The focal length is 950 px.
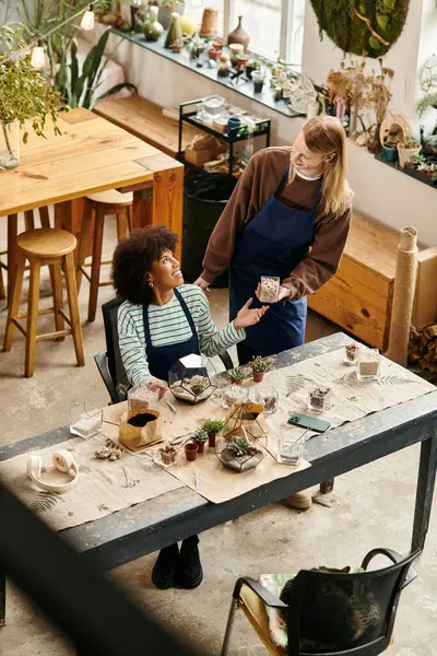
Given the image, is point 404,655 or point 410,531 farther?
point 410,531

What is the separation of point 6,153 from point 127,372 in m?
2.04

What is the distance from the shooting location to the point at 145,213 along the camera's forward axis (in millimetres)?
5535

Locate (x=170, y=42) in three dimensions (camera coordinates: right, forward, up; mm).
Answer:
(-351, 7008, 2108)

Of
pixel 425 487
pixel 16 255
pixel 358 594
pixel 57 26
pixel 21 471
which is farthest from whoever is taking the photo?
pixel 57 26

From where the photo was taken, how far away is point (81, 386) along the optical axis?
5.03m

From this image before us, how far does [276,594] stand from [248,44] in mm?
4794

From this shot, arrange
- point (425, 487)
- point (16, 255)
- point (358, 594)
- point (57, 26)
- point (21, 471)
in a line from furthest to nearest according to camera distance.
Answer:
point (57, 26) → point (16, 255) → point (425, 487) → point (21, 471) → point (358, 594)

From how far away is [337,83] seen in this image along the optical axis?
18.6 ft

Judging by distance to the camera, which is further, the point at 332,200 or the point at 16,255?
the point at 16,255

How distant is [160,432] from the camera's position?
3.17 metres

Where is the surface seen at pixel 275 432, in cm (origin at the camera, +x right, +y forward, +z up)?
(20, 327, -36)

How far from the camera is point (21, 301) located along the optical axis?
5777 millimetres

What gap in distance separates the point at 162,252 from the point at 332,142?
762 mm

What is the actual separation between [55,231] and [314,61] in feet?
6.73

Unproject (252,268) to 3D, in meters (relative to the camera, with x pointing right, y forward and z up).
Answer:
(0.14, 3.96, 0.25)

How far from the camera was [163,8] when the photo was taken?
7.29m

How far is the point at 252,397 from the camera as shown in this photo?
10.9ft

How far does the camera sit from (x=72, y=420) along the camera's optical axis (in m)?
3.19

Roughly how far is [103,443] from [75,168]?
2.26m

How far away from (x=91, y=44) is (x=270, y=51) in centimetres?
186

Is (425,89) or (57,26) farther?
(57,26)

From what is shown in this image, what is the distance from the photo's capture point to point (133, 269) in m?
3.41
